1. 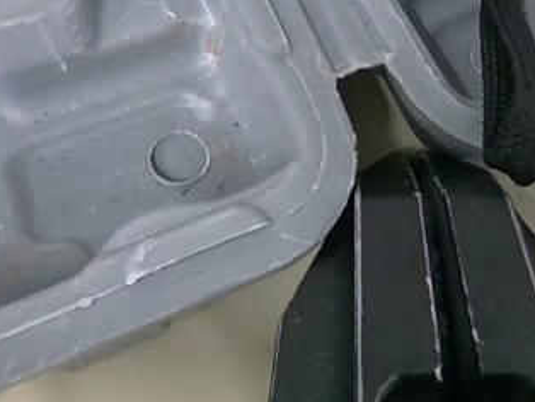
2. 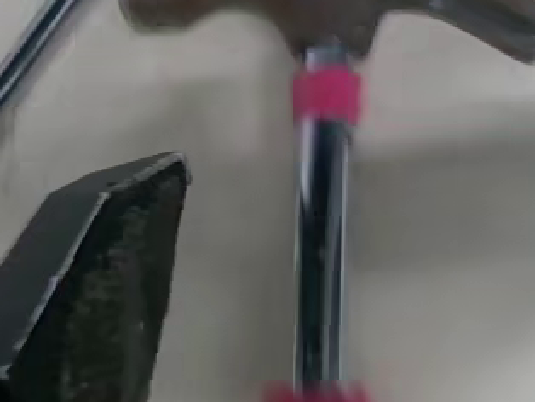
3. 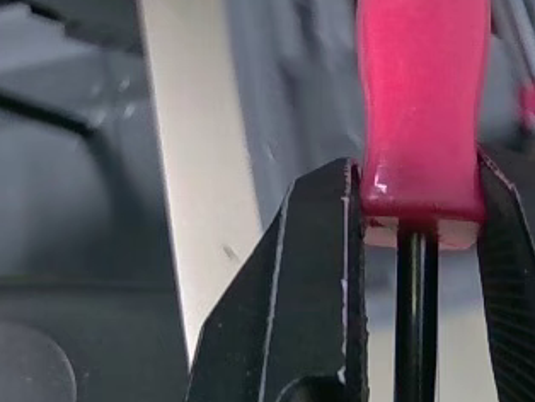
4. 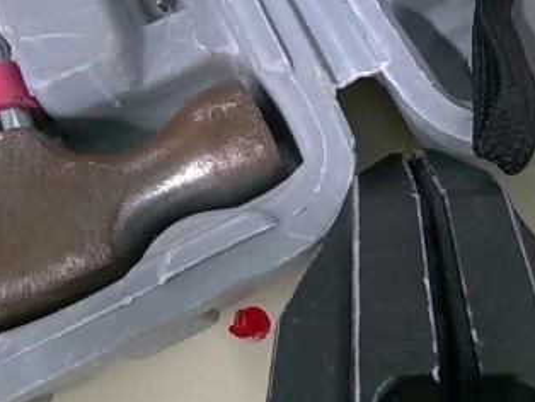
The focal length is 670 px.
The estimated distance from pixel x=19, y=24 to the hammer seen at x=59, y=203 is 0.032 m.
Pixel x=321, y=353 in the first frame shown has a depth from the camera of 0.063 m.
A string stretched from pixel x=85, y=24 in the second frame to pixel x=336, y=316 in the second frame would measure 0.067 m.
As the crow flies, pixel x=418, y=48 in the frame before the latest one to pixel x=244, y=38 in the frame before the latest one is 0.086 m.
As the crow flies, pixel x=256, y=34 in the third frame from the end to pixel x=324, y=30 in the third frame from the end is 0.014 m.
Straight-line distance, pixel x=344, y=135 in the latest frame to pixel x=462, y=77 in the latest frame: 0.022 m.
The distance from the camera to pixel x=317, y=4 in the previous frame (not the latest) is 0.169 m.
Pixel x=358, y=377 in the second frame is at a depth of 0.103 m.
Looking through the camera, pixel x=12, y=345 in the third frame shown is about 0.256 m away.
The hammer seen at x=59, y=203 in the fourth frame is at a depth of 0.096 m.
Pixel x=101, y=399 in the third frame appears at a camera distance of 0.274 m.
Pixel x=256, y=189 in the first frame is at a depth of 0.076 m.
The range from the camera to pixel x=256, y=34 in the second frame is 0.117 m.
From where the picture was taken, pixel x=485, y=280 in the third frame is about 0.089 m away.
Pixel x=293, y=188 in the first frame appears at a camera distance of 0.076 m.
